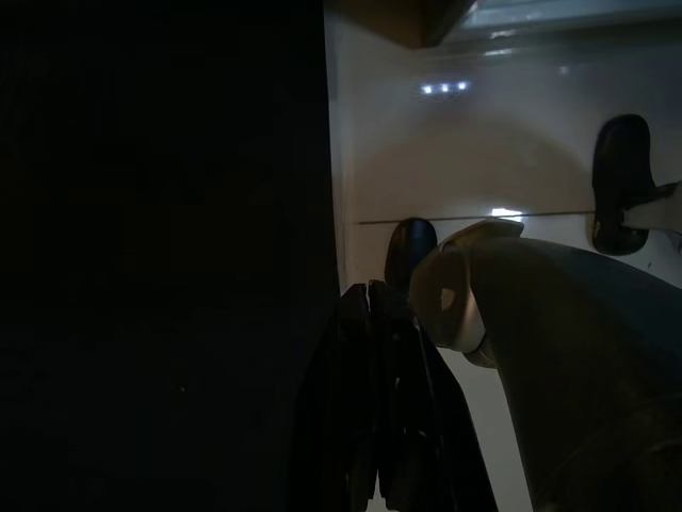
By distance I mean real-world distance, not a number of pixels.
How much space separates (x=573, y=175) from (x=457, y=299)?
0.338 meters

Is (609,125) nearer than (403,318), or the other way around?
(403,318)

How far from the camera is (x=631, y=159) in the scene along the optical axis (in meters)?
0.550

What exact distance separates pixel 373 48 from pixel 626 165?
1.162ft

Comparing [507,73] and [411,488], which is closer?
[411,488]

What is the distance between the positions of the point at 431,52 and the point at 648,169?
1.047 feet

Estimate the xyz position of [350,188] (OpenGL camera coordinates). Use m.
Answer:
(0.007, 0.085, -0.557)

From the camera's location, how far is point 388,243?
572 mm

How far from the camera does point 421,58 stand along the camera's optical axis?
20.91 inches

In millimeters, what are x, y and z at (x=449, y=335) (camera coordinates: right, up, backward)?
(86, -67, -358)

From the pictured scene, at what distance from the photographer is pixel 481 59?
1.742 feet

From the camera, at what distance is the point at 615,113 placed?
54.9cm

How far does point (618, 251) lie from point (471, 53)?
32.0 cm

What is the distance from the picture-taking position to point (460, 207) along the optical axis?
0.567 meters

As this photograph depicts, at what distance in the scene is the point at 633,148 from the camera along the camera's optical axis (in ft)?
1.799

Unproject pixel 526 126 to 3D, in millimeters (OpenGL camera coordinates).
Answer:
(232, 163, -549)

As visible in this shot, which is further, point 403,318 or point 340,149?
point 340,149

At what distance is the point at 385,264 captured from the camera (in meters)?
0.574

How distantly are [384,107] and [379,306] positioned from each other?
495mm

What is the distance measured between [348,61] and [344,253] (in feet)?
0.784

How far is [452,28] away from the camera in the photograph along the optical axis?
46.3 centimetres
